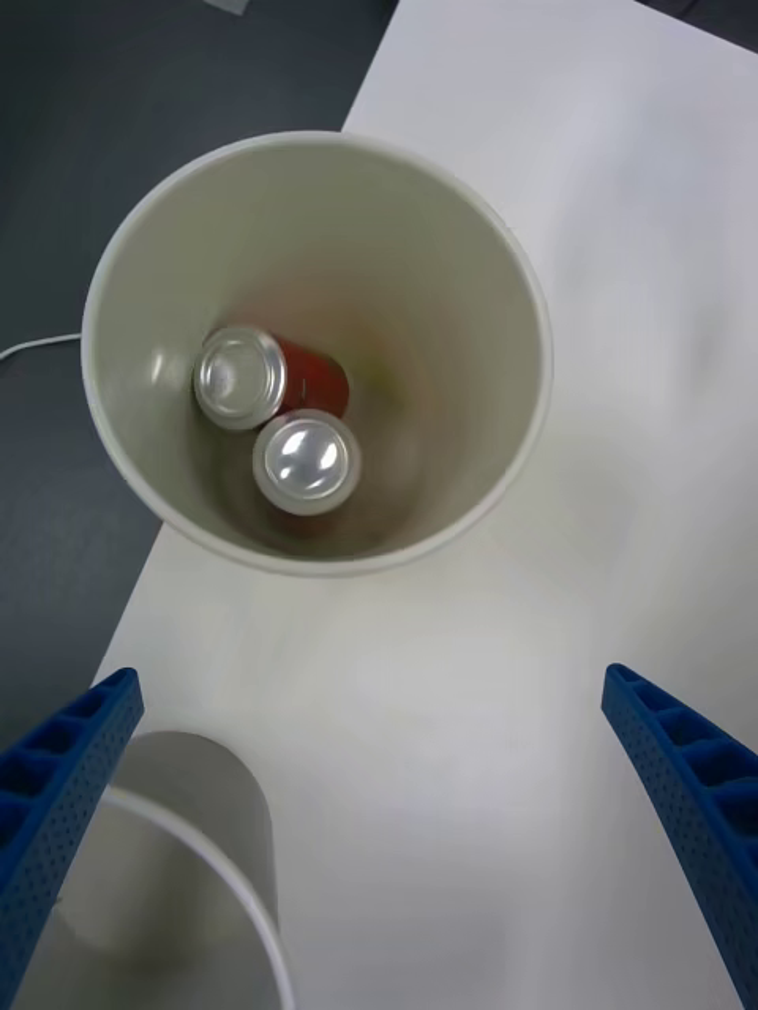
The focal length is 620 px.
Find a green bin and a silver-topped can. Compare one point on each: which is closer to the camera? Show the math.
Green bin: pixel (504, 302), depth ≈ 31.4 cm
Silver-topped can: pixel (308, 458), depth ≈ 36.0 cm
Comparison: 31.4 < 36.0
Closer to the camera: green bin
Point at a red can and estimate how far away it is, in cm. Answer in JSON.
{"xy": [255, 377], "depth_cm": 37.3}
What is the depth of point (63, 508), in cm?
120.0
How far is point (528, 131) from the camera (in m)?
0.583
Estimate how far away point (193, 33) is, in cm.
140.5
